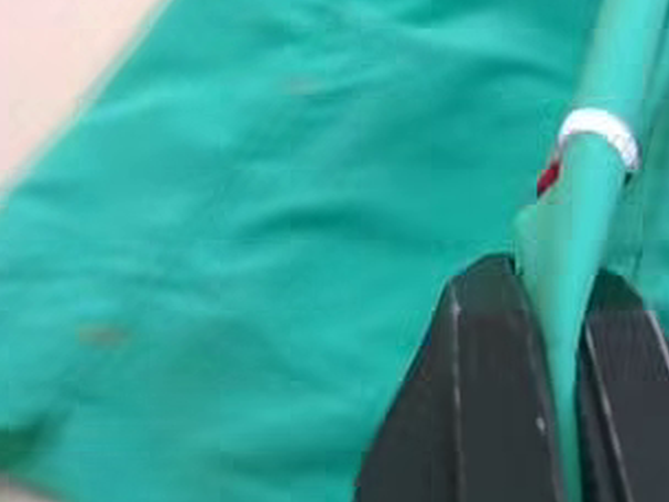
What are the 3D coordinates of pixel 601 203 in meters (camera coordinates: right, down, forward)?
(0.025, -0.004, 0.079)

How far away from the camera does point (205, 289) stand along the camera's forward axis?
234 mm

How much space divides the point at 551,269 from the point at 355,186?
17.1 cm

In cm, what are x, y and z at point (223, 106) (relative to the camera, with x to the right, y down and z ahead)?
(-3.3, -4.4, 26.6)

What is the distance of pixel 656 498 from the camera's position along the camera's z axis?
0.060 metres

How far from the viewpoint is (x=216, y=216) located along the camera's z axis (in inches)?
9.70

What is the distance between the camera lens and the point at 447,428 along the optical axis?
65 mm

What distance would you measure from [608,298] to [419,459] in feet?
0.075

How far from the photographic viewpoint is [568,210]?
3.09 inches

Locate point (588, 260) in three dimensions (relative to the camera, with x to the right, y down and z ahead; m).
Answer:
(0.023, 0.001, 0.076)

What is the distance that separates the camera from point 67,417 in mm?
226

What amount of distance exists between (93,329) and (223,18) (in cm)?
11.2

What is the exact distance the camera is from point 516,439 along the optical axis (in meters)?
0.063

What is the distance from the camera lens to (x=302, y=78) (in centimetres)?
27.0

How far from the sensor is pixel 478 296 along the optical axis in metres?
0.075

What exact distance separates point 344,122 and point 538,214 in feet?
0.593

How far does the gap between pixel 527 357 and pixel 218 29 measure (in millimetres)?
234
